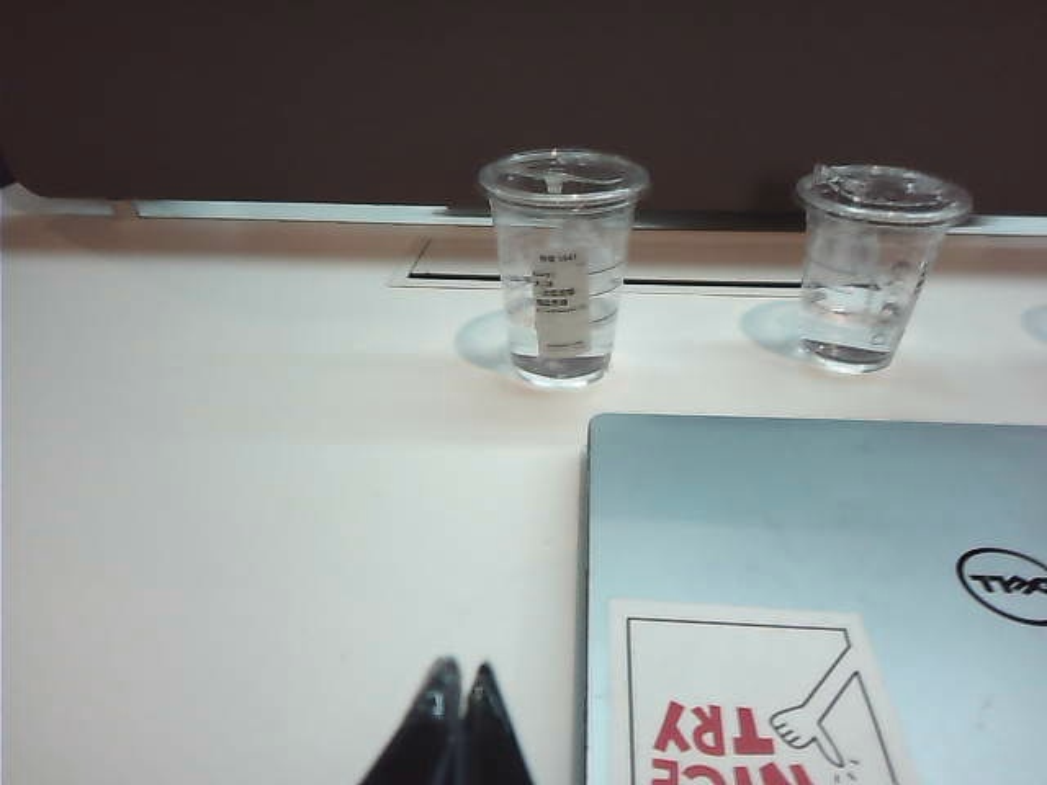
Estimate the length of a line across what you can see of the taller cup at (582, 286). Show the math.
Physical size ≈ 13.7 cm
Edge pixels: (558, 149), (598, 376)
Size in pixels = √((598 - 558)² + (376 - 149)²) = 230 px
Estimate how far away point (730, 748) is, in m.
0.228
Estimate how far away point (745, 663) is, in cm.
25.4
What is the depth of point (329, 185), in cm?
70.4
